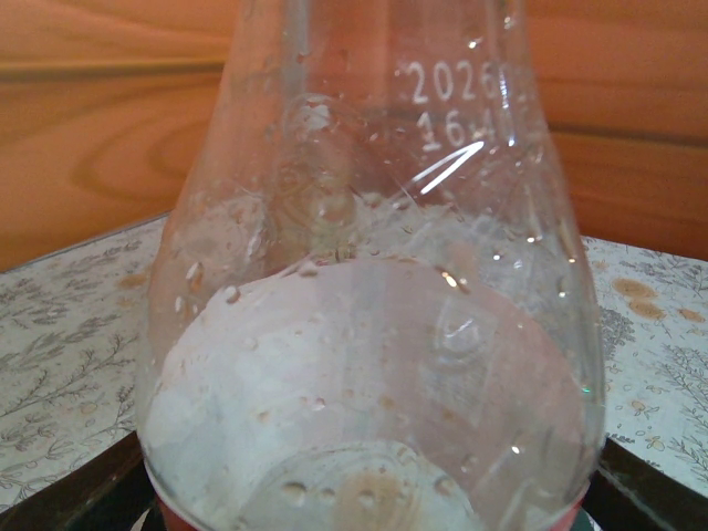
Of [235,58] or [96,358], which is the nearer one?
[96,358]

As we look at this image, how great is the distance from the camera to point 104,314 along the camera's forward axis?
37.3 centimetres

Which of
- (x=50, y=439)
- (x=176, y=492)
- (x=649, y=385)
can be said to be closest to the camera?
(x=176, y=492)

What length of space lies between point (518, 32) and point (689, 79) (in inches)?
7.87

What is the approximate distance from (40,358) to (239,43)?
1.657ft

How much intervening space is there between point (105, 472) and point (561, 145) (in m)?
0.624

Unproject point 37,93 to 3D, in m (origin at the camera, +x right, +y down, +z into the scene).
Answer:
(-0.339, -0.183, 0.456)

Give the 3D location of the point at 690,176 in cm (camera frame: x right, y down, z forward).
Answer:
(40.6, -10.6, 51.5)

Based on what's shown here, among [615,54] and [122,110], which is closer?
[615,54]

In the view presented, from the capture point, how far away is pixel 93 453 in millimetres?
249

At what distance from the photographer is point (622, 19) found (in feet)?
1.608

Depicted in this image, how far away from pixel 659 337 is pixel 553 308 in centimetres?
8.7

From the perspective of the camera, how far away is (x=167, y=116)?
0.595 metres

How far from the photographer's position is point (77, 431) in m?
0.262

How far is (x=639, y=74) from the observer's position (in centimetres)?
50.1

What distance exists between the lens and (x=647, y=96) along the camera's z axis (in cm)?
50.6

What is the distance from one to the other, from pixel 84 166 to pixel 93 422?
0.371 metres

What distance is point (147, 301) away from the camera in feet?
1.276

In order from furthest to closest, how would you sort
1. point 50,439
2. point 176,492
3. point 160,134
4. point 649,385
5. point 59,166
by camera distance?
point 160,134 → point 59,166 → point 649,385 → point 50,439 → point 176,492

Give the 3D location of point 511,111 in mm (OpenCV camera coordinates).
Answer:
(201, -196, 550)

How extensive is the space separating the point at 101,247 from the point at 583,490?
0.540 metres

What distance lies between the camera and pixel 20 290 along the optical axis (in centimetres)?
40.4

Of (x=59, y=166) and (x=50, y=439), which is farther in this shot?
(x=59, y=166)
